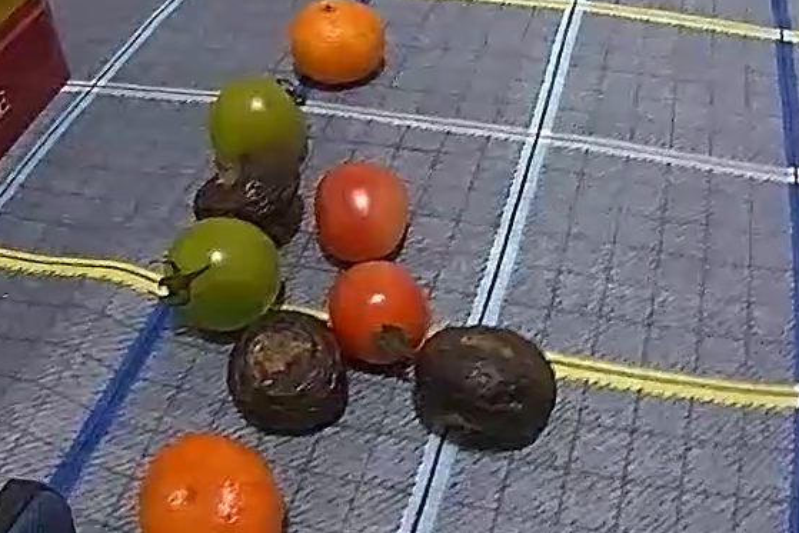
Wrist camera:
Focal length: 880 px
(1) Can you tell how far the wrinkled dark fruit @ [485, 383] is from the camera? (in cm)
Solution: 22 centimeters
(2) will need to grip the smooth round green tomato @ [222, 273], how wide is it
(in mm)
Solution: 35 millimeters
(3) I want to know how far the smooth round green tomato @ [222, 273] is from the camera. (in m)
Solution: 0.26 meters
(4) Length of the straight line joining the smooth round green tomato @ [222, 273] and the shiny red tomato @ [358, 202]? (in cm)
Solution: 5 centimeters
